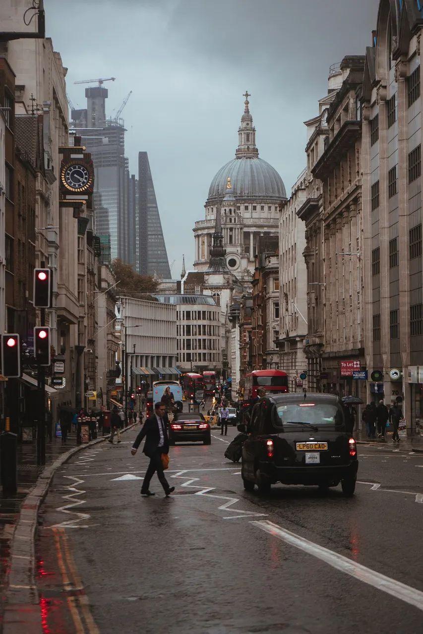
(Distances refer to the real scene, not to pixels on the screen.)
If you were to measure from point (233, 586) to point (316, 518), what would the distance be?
544cm

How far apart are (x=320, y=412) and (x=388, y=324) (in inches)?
1761

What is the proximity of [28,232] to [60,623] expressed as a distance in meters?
47.8

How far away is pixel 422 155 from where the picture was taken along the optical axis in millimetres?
53594

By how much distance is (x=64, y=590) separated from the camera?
34.4 ft

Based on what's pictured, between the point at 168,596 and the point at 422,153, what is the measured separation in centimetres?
4566

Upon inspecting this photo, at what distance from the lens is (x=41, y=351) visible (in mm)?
28016

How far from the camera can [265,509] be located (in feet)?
57.0

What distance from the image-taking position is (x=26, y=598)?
9.77m

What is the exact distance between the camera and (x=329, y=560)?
11.7 m

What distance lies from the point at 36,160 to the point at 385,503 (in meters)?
49.2

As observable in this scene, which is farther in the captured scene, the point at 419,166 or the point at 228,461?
the point at 419,166

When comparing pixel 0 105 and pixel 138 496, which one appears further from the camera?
pixel 0 105

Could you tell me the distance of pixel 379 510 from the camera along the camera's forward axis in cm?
1659

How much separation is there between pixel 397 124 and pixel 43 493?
4307 centimetres

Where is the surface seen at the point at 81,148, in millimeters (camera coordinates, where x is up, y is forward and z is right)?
(11053, 76438, -8537)

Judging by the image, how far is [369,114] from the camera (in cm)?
6781

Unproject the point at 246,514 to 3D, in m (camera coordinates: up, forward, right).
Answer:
(-2.82, 16.64, 0.50)

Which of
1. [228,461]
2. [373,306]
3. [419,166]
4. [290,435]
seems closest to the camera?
[290,435]

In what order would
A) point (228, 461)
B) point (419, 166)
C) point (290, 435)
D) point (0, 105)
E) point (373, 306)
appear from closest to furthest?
point (290, 435) < point (228, 461) < point (0, 105) < point (419, 166) < point (373, 306)

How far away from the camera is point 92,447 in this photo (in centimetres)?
4888

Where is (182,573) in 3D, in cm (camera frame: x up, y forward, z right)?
(-249, 1131, -28)

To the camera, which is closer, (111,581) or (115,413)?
(111,581)
